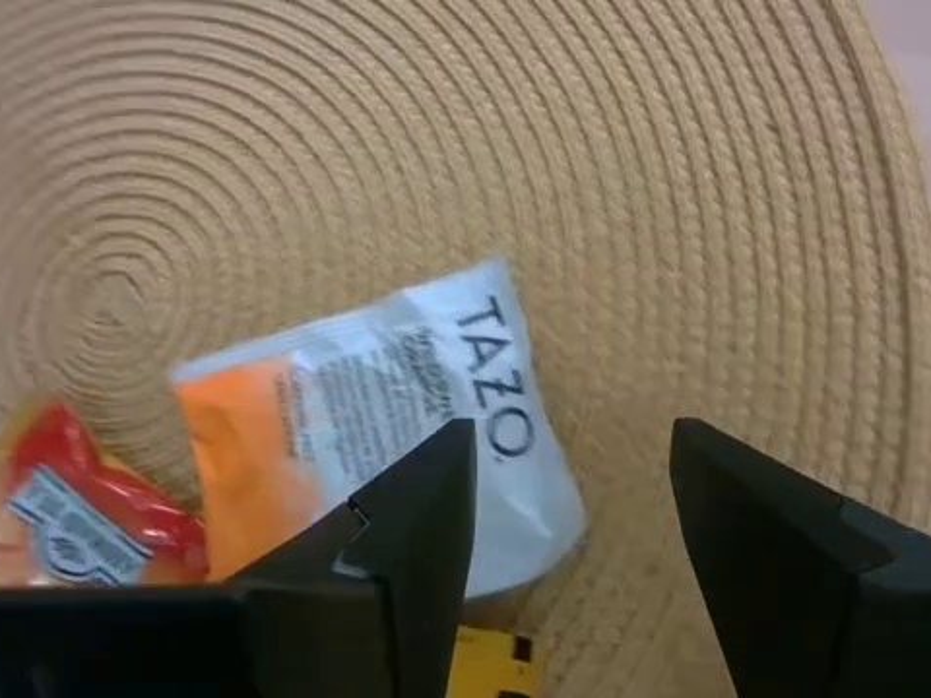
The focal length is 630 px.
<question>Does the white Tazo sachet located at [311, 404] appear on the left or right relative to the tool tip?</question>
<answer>Left</answer>
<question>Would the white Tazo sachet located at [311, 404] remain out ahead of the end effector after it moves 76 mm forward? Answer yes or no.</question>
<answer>No</answer>
